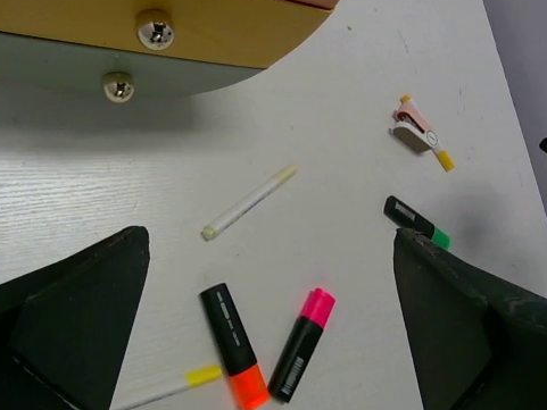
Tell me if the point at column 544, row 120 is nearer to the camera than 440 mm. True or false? false
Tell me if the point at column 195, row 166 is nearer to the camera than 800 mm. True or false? true
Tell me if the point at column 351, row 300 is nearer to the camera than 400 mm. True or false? false
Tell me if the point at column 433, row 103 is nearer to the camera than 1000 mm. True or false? true
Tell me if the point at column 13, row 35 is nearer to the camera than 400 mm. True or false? true
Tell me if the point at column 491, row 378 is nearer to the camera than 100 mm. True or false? true
